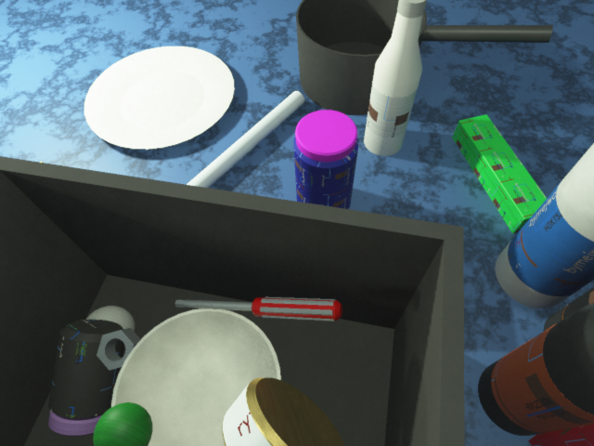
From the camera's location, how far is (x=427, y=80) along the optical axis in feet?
2.35

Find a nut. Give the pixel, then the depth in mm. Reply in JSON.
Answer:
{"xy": [109, 350], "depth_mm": 382}

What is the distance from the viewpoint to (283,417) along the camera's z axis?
0.856 ft

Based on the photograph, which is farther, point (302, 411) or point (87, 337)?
point (87, 337)

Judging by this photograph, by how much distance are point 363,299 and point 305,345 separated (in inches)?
3.93

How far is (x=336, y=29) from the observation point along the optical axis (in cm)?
74.8

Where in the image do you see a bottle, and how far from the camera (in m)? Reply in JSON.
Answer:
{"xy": [395, 82], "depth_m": 0.513}

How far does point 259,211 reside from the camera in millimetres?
322

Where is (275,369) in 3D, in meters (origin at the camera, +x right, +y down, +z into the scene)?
(-0.018, 0.122, 0.343)

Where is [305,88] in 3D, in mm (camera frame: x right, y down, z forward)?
(15, -228, 697)

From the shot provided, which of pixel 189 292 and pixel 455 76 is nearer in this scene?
pixel 189 292

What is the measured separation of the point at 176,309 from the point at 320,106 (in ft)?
1.32

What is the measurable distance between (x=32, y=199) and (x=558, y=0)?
99.2 centimetres

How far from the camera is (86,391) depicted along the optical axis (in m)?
0.38

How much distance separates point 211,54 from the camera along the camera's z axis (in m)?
0.75

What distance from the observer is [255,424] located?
24.4 centimetres

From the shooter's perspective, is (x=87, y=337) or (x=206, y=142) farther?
(x=206, y=142)

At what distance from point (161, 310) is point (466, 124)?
50.2 cm

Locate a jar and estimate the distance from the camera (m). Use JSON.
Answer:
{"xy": [326, 158], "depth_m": 0.454}

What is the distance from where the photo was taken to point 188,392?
1.219 feet
